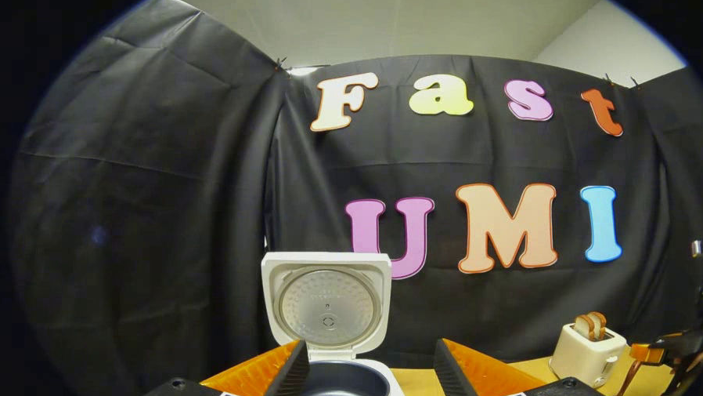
> Quick one: depth of the point at (513,360), in centimetres? Use a full sentence.
The point at (513,360) sits 51.8cm from the camera.
> If I'm looking through this camera, how far away is the point at (233,172), in centimetres? Use a full sentence.
The z-distance from the camera to the point at (233,172) is 77.2cm.
> Of the point at (573,168) and the point at (459,60), which one is farther from the camera? Use a full sentence.
Between the point at (459,60) and the point at (573,168), the object deeper in the scene is the point at (459,60).
> Please compute the straight-line distance between the point at (573,168) and the point at (513,360). Answer in centimetres. Use a full sentence.
Measured in 3D, the distance from the point at (573,168) to the point at (513,360) is 74.8cm.
> Quick sanity check: the point at (546,216) more than 100cm out from the camera?
no
> How far off is the point at (534,212) from whoever took this picture, in centimetres? Use a full sentence.
From where the picture was taken, the point at (534,212) is about 59.6cm away.
> Depth to the point at (239,350), please. Answer in centimetres. Use a full sentence.
From where the picture was taken, the point at (239,350) is about 62.2cm away.
